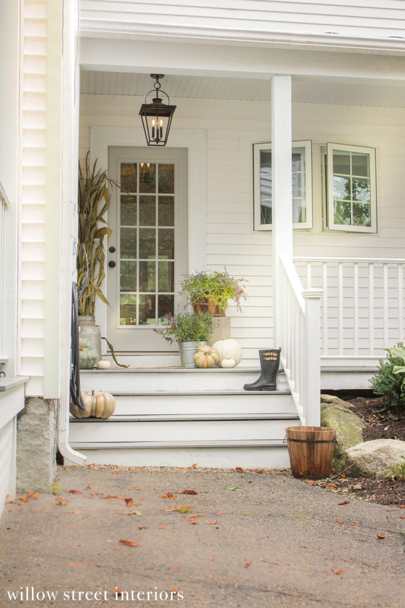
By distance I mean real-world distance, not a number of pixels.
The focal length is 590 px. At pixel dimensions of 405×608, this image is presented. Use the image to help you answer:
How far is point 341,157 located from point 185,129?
169 centimetres

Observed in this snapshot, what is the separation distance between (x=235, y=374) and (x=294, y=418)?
64 cm

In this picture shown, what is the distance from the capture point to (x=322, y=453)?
3.68 meters

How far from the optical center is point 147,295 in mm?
6148

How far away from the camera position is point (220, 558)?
7.42 feet

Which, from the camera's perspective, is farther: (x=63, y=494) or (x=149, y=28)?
(x=149, y=28)

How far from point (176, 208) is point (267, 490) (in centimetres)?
357

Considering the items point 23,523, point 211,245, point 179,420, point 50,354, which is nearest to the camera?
point 23,523

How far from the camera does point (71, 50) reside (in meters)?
3.52

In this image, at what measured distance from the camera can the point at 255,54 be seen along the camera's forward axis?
16.2 ft

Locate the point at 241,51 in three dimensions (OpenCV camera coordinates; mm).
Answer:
(319, -2089, 4918)

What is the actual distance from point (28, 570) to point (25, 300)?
147 cm

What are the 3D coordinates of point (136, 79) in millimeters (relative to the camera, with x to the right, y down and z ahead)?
(-627, -2118, 5605)

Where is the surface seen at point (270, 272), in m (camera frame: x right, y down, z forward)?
(0.71, -0.33, 6.24)

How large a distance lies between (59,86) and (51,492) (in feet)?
6.91

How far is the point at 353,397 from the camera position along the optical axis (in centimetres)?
538

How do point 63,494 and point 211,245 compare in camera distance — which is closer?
point 63,494

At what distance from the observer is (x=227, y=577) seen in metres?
2.11

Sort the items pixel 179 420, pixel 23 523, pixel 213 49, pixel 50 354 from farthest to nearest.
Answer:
pixel 213 49 > pixel 179 420 > pixel 50 354 > pixel 23 523

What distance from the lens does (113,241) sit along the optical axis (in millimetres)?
6094

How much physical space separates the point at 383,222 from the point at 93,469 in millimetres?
4322

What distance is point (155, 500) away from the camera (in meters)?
2.94

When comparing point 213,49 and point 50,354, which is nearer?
point 50,354
